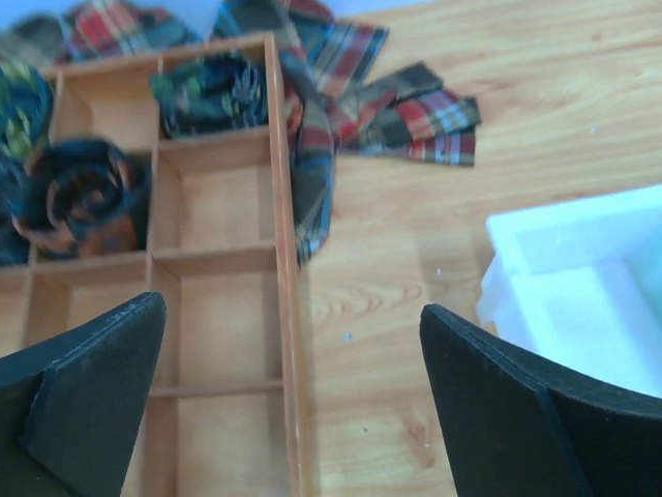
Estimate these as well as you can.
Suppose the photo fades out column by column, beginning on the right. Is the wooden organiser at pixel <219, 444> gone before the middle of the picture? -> no
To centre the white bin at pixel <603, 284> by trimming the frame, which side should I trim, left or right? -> left
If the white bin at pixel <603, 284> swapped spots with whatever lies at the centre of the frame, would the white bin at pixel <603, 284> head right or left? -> left
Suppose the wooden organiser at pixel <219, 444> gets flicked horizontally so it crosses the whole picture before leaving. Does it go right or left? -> right
